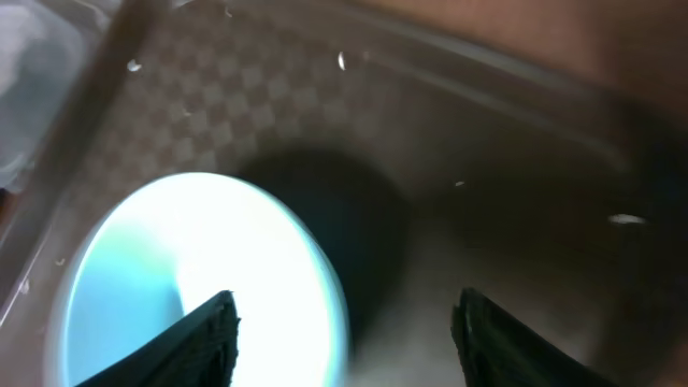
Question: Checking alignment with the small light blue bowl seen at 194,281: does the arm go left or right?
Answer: left

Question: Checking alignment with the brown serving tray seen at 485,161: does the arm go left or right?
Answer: right

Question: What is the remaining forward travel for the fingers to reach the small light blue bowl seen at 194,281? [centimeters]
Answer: 5.3

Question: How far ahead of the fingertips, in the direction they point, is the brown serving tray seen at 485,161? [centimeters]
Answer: 6.8

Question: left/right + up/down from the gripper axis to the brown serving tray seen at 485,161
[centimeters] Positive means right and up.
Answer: 6.1, 2.2

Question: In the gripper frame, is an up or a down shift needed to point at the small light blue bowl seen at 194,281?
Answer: down

